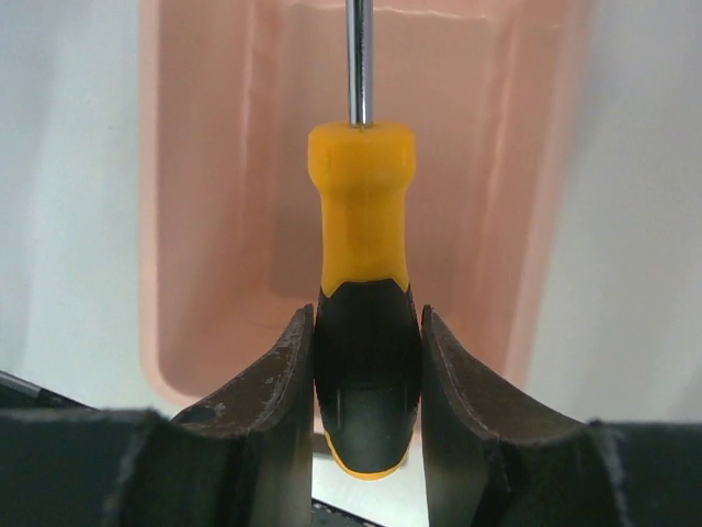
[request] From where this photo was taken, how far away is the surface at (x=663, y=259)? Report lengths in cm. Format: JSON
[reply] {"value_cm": 35.5}
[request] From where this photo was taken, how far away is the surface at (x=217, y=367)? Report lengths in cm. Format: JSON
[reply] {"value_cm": 30.3}
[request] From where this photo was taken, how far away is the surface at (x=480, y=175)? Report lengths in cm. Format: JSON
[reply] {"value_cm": 35.2}
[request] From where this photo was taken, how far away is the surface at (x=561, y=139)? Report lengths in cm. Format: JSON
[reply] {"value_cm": 21.5}
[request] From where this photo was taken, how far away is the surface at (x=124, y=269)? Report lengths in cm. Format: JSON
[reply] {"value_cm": 42.7}
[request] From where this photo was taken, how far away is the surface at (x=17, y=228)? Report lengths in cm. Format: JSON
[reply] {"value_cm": 43.4}
